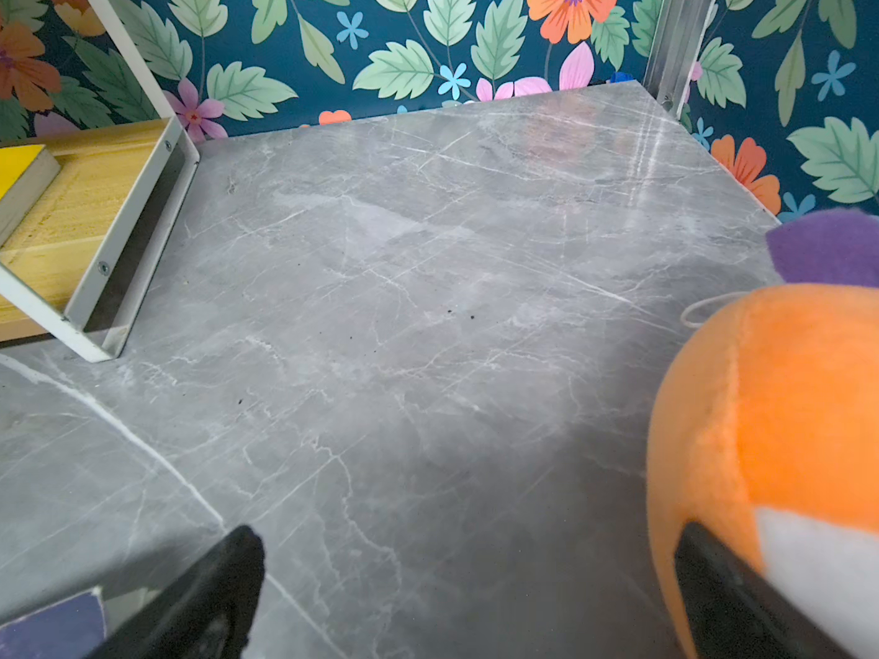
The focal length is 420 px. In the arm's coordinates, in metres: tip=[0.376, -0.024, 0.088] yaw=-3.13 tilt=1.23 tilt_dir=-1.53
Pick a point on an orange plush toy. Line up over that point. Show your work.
Orange plush toy: pixel (841, 411)
Going straight down, the gripper lands at: (475, 614)
Gap right in the picture ≈ 0.079 m
Gap up in the picture ≈ 0.015 m
Picture right, in the arm's axes = (cos(yaw), sin(yaw)) = (cos(-3.13), sin(-3.13)) = (-1.000, -0.012)
Picture up, in the arm's axes = (-sin(yaw), cos(yaw)) = (0.012, -1.000)
Move = gap right × picture right + gap up × picture up = 0.079 × (-1.000, -0.012) + 0.015 × (0.012, -1.000) = (-0.079, -0.016) m
New position = tip + move = (0.376, -0.024) + (-0.079, -0.016) = (0.297, -0.040) m
Length of the move = √((-0.079)² + (-0.016)²) = 0.081 m
Lined up before moving (within 0.02 m)? 0.081 ≥ 0.02, so no
